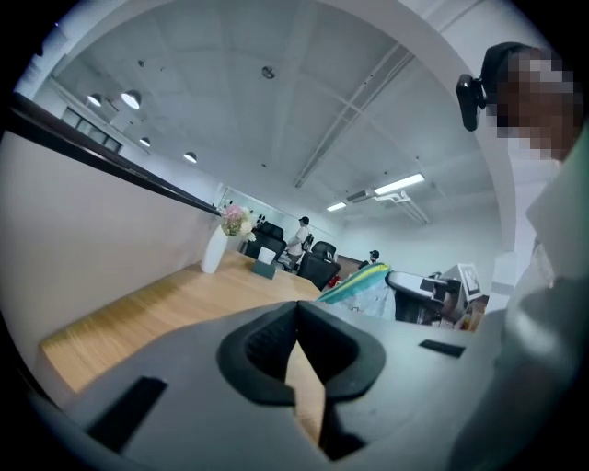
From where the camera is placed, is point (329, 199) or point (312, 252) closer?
point (312, 252)

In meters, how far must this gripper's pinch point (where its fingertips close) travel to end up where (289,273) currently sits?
1.129

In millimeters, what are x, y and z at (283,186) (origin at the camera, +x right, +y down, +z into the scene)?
(-433, -1919, 5407)

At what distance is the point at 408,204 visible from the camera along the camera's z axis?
2.507 metres

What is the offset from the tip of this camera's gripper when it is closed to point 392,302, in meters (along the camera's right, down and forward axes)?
(0.143, 0.053, 0.066)

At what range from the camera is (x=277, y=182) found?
5.336m

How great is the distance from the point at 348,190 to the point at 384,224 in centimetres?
159.5

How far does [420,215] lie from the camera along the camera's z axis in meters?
2.587

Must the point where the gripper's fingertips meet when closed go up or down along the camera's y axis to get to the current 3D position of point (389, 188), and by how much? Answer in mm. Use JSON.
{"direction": "up", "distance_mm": 988}

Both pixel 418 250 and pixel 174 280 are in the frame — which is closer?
pixel 174 280

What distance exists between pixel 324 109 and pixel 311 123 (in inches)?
19.55

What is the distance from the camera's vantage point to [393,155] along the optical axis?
7.365 ft

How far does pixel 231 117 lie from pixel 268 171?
248.5 centimetres

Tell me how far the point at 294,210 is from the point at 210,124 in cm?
426.1

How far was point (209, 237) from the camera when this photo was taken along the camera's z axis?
588 millimetres

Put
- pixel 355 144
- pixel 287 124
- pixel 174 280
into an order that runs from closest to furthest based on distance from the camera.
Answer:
pixel 174 280 → pixel 355 144 → pixel 287 124

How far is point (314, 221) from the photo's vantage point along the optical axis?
561.5 cm

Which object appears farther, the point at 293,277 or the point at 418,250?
the point at 418,250

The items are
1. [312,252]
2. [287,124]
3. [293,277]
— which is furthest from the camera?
[287,124]

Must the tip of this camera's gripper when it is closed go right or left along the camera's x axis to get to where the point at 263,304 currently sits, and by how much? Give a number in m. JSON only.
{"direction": "left", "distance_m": 0.125}

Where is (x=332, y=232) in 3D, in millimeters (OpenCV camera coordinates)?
(1604, -65, 5730)

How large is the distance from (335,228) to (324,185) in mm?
1947

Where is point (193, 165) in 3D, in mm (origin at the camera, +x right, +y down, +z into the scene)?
(-3893, -2658, 4341)

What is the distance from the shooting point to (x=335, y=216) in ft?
18.906

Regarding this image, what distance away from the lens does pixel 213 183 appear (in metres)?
4.642

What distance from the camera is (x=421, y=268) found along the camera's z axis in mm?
2478

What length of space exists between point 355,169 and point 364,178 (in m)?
0.384
